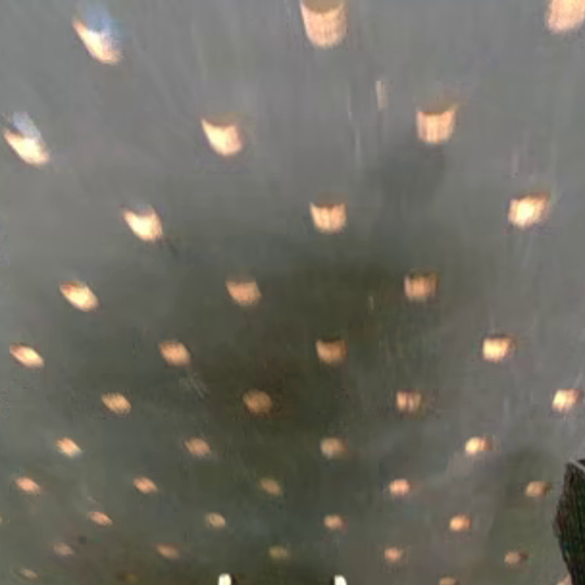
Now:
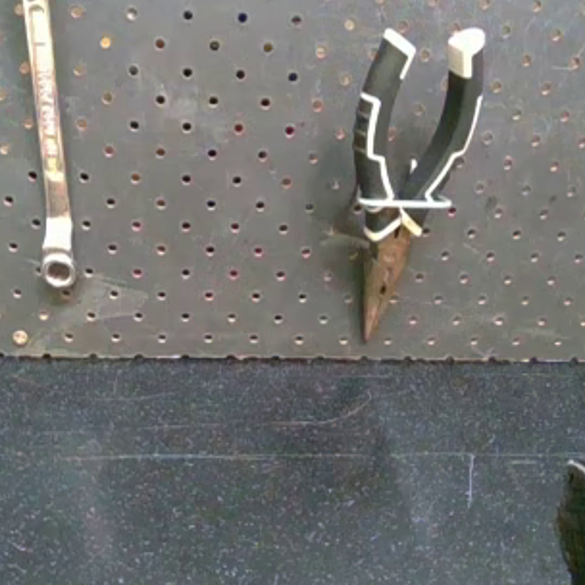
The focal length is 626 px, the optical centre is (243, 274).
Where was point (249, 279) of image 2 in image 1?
out of view
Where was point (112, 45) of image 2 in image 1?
out of view
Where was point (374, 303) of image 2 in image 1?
out of view
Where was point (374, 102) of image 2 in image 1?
out of view
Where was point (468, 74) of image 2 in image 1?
out of view
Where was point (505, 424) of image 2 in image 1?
out of view
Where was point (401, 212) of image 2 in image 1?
out of view
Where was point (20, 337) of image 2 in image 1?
out of view
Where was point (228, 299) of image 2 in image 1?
out of view
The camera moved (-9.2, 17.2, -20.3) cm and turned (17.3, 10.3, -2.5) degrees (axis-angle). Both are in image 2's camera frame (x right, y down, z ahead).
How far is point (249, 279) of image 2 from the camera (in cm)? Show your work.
Same point in image 1: out of view, so can't triangulate
Depth by eye: about 34.4 cm
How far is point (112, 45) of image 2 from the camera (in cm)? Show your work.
Same point in image 1: out of view, so can't triangulate
Depth by eye: about 29.6 cm
